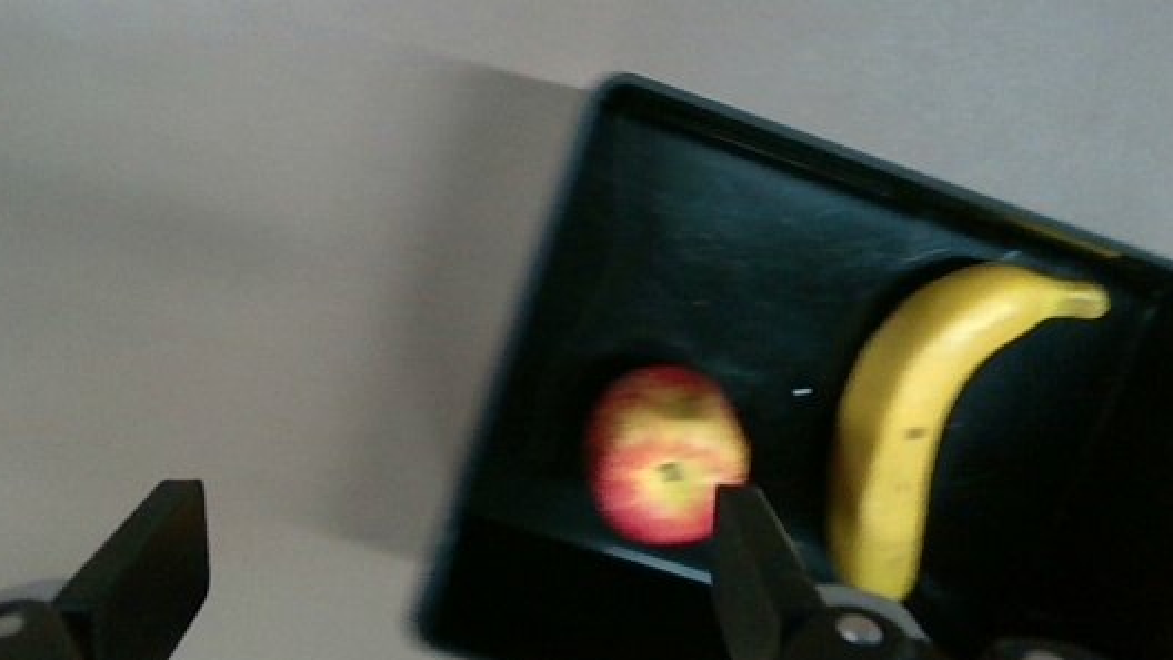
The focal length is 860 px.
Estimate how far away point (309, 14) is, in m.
0.402
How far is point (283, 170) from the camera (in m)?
0.415
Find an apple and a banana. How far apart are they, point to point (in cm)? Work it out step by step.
Apple: pixel (667, 441), depth ≈ 36.7 cm
Banana: pixel (958, 318), depth ≈ 38.9 cm
Offset in the image plane ≈ 14.5 cm
Depth offset = 38.9 - 36.7 = 2.2 cm
Total distance = sqrt(offset in the image plane^2 + depth offset^2) = sqrt(14.5^2 + 2.2^2) = 14.7 cm
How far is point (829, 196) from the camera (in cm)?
41.4
